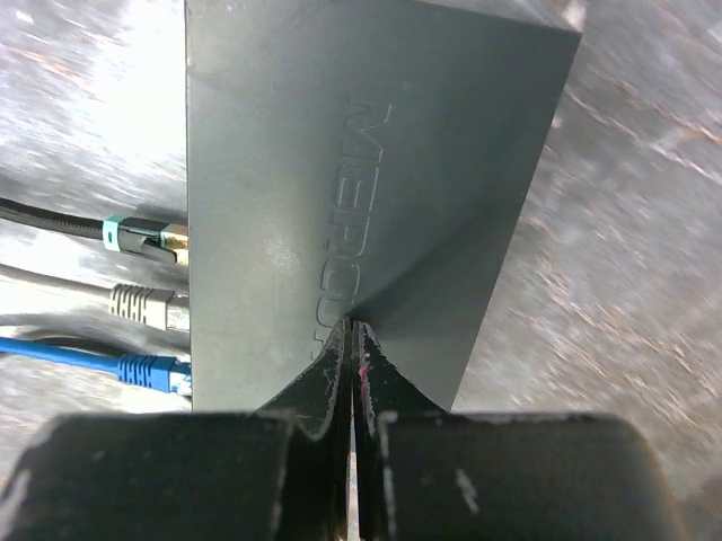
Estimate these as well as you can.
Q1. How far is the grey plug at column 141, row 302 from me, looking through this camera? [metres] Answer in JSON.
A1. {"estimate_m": 0.167}

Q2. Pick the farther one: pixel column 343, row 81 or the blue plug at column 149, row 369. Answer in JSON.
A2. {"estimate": "blue plug at column 149, row 369"}

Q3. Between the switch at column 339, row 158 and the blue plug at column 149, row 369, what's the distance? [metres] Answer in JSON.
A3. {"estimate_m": 0.122}

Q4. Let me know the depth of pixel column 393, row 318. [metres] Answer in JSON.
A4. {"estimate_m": 0.148}

